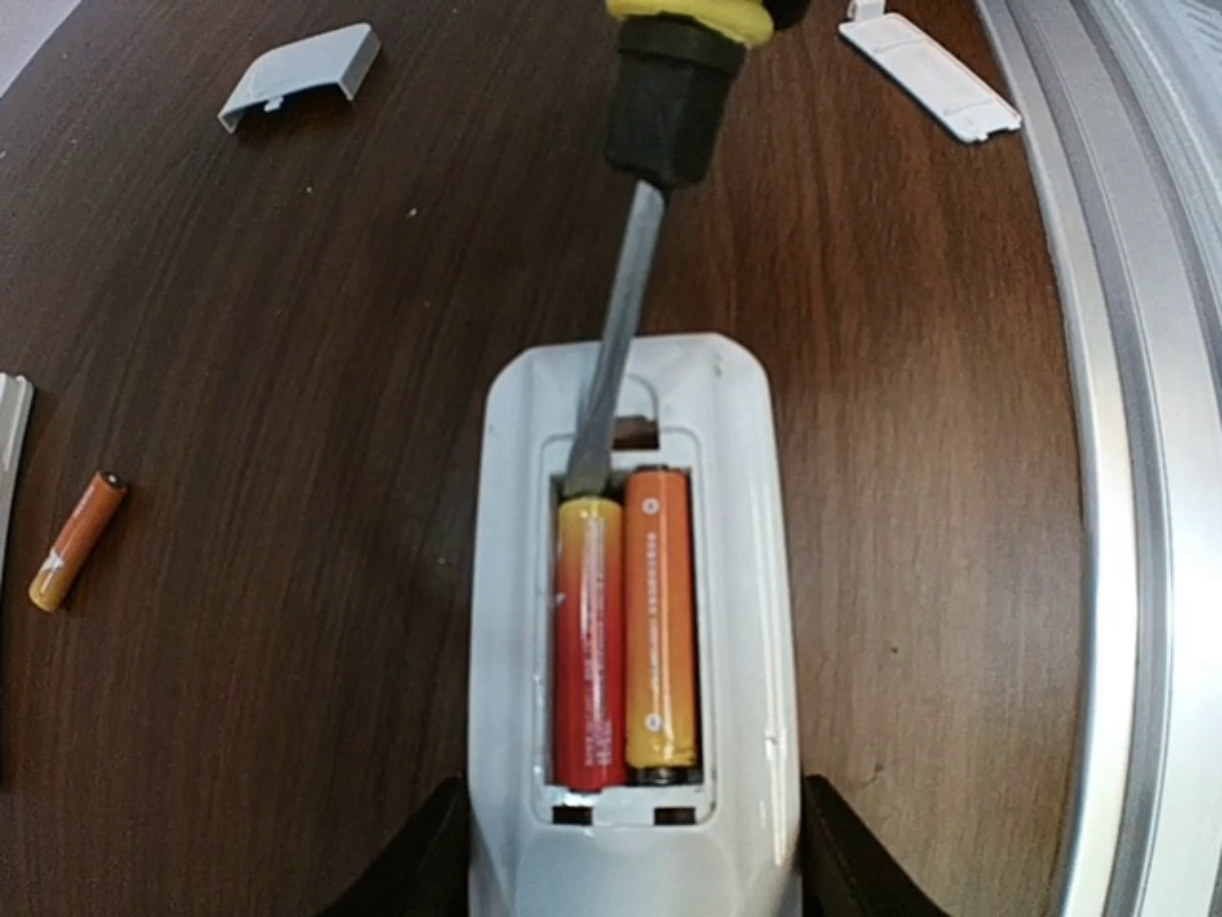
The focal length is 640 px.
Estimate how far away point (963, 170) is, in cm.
12.9
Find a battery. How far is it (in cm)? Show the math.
Position in the image: (587, 650)
Endpoints: (589, 499), (589, 791)
Size in pixels = 791 − 499 = 292 px
Actual size ≈ 4.2 cm
Distance from the camera = focal length × actual size / size in pixels = 640 × 4.2 / 292 = 9.2 cm
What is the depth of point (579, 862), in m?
0.074
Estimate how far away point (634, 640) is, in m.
0.086
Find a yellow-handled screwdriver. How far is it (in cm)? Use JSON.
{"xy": [680, 46], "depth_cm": 5.8}
